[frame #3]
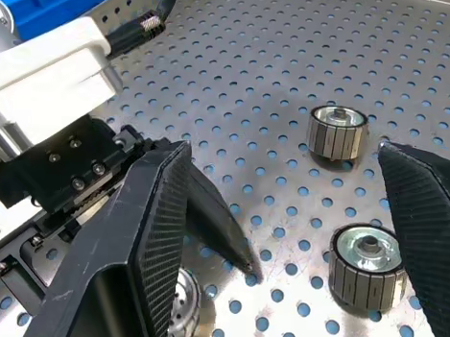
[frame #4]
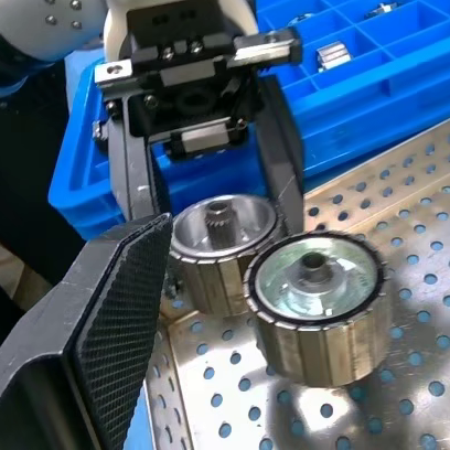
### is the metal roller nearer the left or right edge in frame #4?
right

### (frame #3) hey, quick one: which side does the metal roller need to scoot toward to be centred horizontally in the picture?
left

